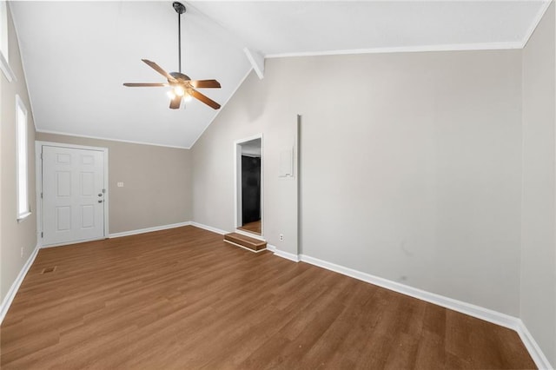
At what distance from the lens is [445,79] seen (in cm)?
208

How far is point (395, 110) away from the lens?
93.3 inches

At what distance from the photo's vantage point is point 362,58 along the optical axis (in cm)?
261

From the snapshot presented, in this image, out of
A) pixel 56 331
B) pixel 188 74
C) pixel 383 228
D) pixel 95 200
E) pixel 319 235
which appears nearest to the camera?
pixel 56 331

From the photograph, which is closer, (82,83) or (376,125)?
(376,125)

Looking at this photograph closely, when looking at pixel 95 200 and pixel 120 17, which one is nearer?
pixel 120 17

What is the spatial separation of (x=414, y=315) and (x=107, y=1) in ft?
15.7

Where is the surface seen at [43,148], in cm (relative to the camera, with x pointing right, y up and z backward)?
(-449, 71, -389)

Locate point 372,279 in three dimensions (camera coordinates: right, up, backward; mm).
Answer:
(1184, -1184, -2545)

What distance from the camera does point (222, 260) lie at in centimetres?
329

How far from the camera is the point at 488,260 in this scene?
6.21 ft

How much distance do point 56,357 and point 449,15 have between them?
4.03m

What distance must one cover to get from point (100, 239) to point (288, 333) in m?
4.87

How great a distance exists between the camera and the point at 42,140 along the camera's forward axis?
3.89m

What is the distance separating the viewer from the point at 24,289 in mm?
2342

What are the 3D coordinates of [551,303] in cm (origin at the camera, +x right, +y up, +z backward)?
(184, -80, -137)

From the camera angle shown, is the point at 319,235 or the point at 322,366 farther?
the point at 319,235

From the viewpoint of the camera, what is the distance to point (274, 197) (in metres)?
3.63

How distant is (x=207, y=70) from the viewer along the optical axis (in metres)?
3.80

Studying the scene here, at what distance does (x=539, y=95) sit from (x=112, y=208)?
6.70 m

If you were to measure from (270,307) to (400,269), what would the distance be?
1.55 m

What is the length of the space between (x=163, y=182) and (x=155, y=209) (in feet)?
2.42

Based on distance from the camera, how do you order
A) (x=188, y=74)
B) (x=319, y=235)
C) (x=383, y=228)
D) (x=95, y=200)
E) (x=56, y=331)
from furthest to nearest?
1. (x=95, y=200)
2. (x=188, y=74)
3. (x=319, y=235)
4. (x=383, y=228)
5. (x=56, y=331)
